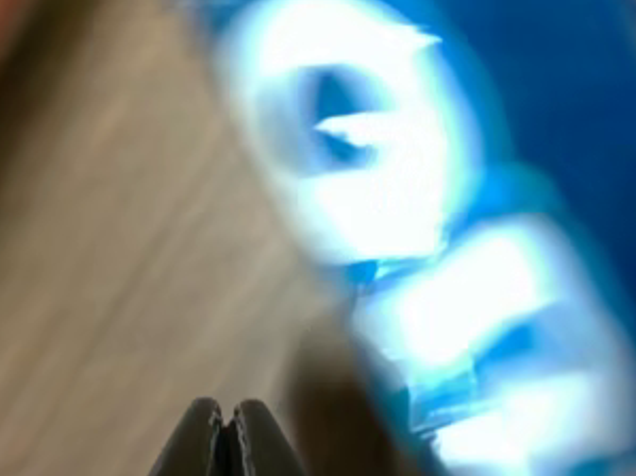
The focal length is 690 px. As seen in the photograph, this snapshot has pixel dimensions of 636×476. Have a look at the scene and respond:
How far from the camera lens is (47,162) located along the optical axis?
132mm

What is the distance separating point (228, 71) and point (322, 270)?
38 millimetres

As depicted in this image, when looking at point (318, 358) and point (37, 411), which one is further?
point (37, 411)

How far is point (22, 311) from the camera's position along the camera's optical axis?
13.6 cm

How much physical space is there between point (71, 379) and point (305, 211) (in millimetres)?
59

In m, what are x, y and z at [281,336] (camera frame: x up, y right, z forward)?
(-0.016, -0.006, 0.118)

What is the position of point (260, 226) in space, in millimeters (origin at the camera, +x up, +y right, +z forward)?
(2, -10, 118)

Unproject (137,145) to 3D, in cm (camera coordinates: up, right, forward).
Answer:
(1.7, -3.4, 12.5)

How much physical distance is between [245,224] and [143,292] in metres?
0.03

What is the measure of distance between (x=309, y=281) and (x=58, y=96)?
0.206 ft

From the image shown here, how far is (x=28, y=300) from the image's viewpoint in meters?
0.14

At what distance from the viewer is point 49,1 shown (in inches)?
5.13

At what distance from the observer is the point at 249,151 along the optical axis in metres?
0.12

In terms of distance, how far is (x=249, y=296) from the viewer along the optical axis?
0.12 metres

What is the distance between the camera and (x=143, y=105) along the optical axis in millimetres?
124

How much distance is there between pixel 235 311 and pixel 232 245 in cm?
1.1

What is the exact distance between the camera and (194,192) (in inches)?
4.79

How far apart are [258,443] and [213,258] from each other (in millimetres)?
48

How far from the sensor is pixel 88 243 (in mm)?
130
